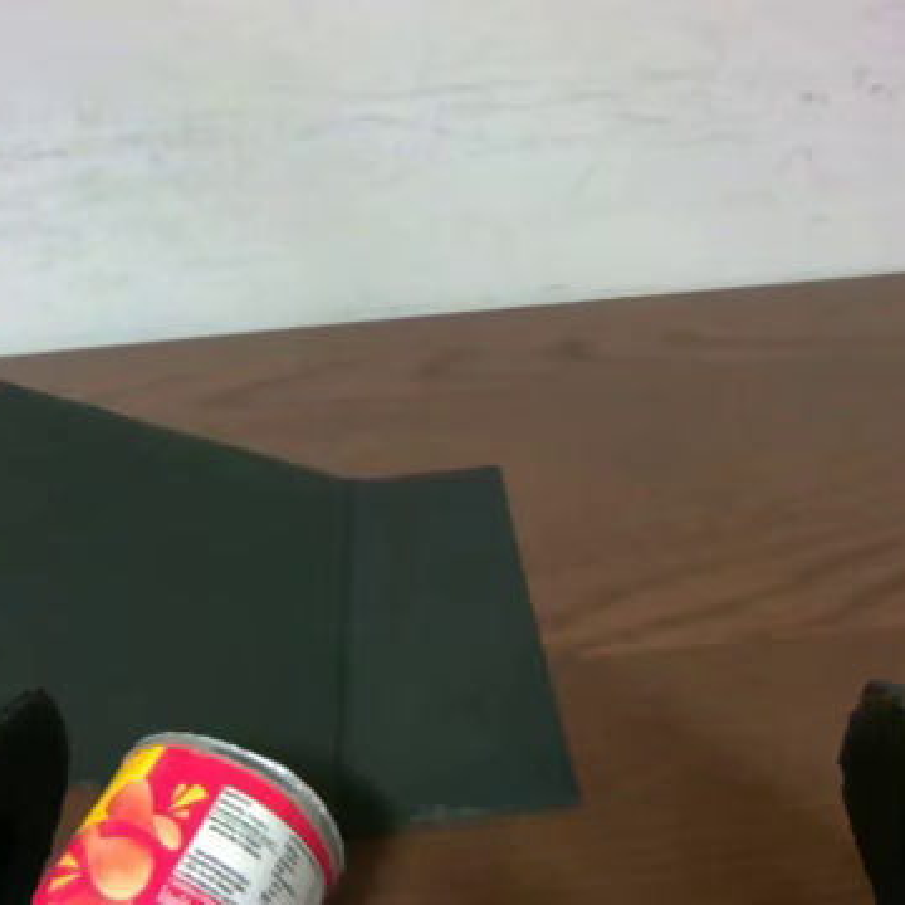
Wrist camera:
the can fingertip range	12cm
